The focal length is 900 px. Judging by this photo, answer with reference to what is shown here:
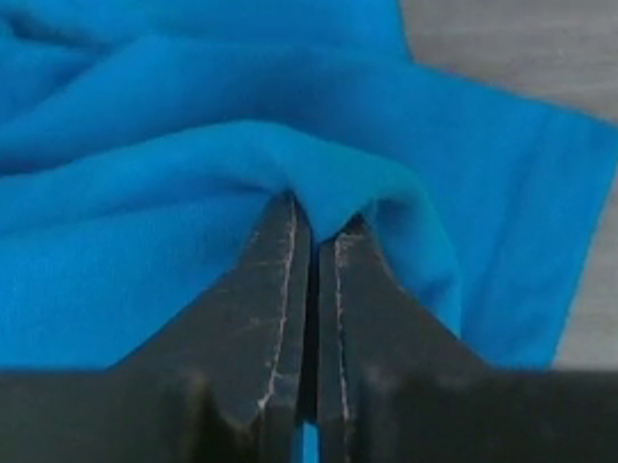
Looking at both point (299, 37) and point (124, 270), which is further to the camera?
point (299, 37)

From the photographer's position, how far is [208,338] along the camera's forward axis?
0.296ft

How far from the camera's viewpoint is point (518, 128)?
21.2 centimetres

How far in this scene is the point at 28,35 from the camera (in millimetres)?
225

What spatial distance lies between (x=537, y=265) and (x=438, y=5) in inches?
2.69

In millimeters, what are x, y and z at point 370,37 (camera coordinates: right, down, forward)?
(15, -47, 212)

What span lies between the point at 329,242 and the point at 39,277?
5.6 cm

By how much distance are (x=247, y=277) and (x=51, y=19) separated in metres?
0.140

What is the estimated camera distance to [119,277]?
15.1cm

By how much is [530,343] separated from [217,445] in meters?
0.179

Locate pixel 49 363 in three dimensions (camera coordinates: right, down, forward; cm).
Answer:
(-4.3, 2.1, 15.1)

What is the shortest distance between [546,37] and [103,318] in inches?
5.01

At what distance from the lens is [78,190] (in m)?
0.175

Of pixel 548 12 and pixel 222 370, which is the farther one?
pixel 548 12

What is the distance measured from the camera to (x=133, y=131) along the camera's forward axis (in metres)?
0.211

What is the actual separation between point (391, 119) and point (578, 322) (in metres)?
0.067

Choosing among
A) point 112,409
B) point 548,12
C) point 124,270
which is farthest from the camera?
point 548,12

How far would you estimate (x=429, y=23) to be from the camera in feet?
0.722

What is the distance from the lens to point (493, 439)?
3.4 cm

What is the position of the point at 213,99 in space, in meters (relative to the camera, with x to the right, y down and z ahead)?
(-0.022, -0.031, 0.208)

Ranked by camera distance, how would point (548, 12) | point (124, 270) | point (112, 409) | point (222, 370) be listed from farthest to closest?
point (548, 12)
point (124, 270)
point (222, 370)
point (112, 409)

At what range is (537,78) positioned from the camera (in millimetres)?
215
